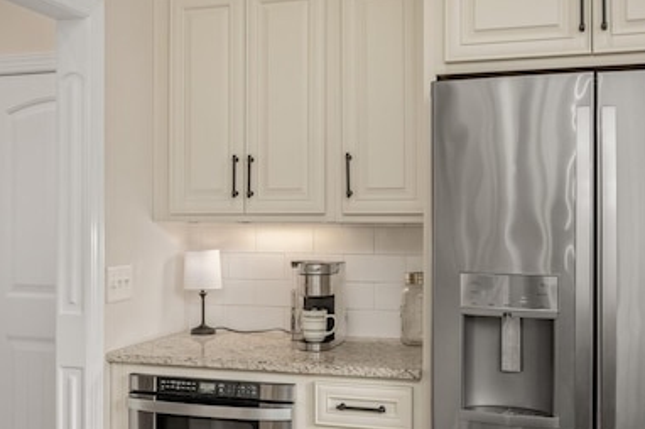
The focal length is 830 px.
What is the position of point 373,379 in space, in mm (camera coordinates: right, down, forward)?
(163, 524, 2634)

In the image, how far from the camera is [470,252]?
2.38 metres

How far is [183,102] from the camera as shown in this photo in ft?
10.5

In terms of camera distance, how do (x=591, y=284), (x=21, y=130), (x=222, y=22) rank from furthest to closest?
(x=21, y=130)
(x=222, y=22)
(x=591, y=284)

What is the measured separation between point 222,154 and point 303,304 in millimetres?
649

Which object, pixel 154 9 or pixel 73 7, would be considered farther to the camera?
pixel 154 9

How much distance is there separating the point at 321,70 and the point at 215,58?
1.41ft

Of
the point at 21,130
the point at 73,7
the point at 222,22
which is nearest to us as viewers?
the point at 73,7

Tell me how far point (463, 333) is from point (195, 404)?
959 mm

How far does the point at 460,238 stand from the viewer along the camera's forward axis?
94.3 inches

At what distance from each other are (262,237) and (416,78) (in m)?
0.96

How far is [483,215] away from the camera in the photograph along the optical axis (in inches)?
93.5

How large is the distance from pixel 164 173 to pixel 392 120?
91 cm

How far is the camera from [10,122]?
3.79 metres

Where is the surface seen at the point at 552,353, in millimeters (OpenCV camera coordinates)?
(644, 390, 2338)

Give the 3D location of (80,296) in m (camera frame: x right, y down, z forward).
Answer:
(-0.82, 0.28, 2.77)

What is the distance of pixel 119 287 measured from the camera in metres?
2.92

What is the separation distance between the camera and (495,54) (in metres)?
2.51

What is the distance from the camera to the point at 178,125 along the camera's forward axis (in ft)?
10.5

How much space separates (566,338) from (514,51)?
855 millimetres

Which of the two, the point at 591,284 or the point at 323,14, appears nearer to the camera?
the point at 591,284

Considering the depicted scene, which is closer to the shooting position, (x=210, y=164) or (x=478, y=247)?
(x=478, y=247)

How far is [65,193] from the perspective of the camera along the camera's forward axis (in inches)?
109
